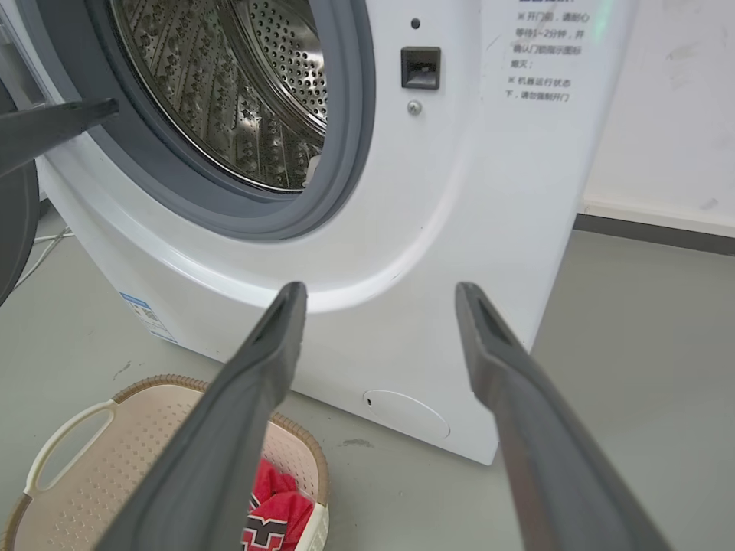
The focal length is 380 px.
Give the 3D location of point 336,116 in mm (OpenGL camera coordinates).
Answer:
(-21, 108, -253)

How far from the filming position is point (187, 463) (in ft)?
0.203

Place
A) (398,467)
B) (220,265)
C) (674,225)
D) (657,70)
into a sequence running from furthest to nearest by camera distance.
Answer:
(674,225), (657,70), (398,467), (220,265)

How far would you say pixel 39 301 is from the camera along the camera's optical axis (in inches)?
33.26

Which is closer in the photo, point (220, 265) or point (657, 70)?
point (220, 265)

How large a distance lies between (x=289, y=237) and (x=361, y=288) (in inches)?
3.44

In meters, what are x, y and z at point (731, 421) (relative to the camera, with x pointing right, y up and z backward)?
(0.514, -0.207, -0.503)

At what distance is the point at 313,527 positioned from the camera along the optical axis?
0.335 metres

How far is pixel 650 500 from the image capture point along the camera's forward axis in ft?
1.472

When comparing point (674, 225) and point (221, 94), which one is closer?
point (221, 94)

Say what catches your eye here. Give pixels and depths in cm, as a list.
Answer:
- white wall (728, 115): 60.1 cm

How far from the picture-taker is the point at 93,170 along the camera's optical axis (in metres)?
0.436

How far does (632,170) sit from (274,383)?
2.861ft

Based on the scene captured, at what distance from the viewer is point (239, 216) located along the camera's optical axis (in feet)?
1.246

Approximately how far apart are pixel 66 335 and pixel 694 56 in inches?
49.41

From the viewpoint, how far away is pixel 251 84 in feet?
2.266

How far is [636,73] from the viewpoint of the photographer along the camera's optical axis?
0.626 meters

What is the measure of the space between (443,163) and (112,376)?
0.711 m
